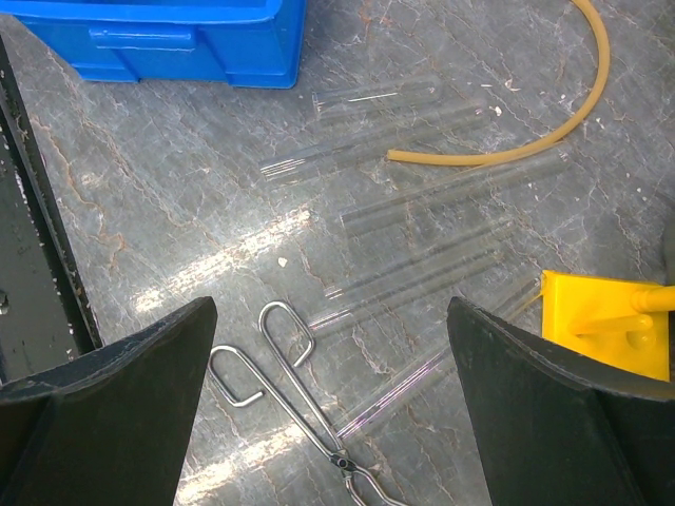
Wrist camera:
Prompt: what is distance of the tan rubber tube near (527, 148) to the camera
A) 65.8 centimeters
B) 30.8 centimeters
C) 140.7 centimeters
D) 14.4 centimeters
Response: B

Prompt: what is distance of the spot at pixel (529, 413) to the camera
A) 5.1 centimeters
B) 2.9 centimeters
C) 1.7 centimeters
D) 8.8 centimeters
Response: D

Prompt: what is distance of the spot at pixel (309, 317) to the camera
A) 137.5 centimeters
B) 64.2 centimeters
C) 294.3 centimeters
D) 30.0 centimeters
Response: D

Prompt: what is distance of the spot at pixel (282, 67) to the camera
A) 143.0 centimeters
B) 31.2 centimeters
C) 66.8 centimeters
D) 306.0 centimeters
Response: B

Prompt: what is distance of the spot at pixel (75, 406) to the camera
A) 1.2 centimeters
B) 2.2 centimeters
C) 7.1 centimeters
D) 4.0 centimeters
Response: C

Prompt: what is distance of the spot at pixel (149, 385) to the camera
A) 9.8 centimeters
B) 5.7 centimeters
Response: A

